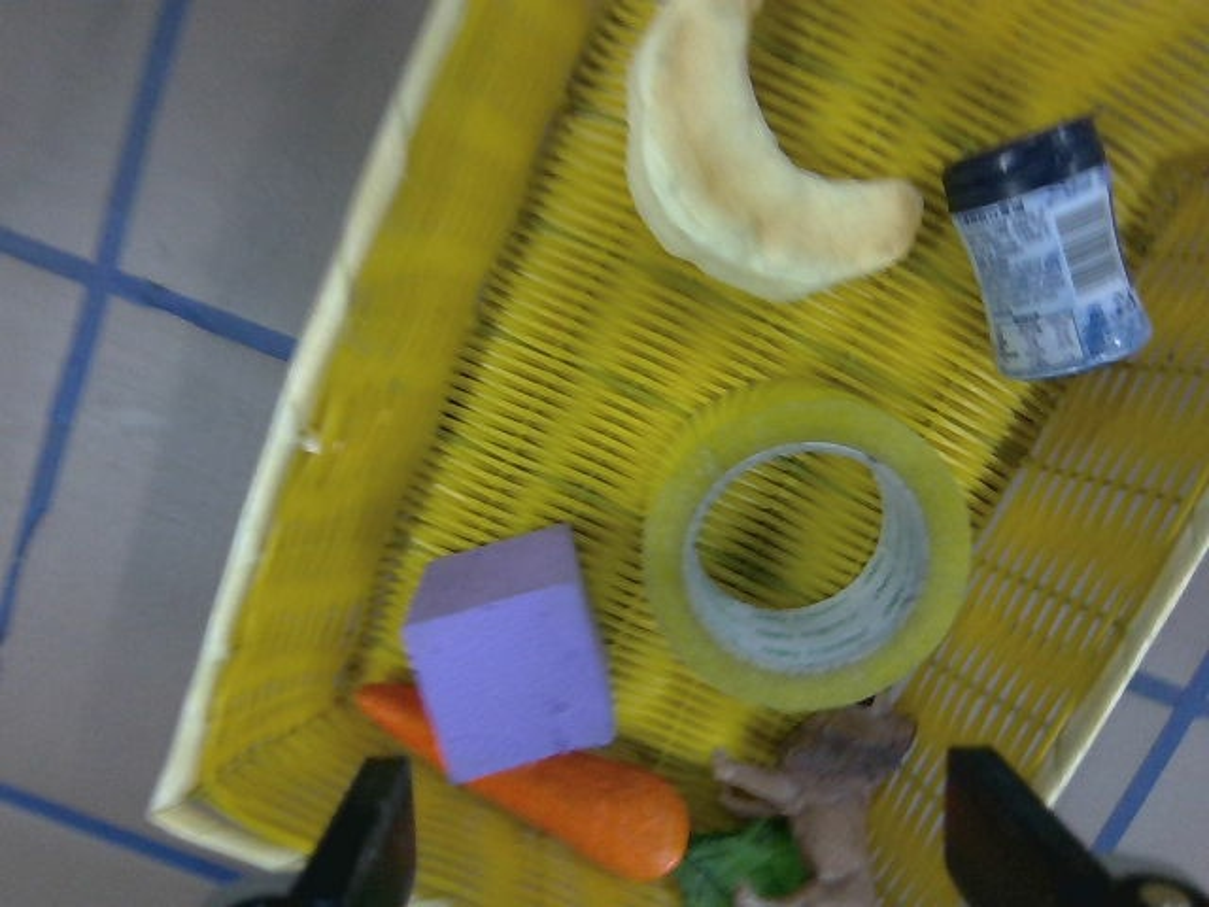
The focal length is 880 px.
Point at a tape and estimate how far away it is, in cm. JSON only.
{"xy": [834, 652], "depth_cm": 31.2}
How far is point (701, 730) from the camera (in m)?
0.364
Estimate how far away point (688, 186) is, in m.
0.277
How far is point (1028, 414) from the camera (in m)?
0.336
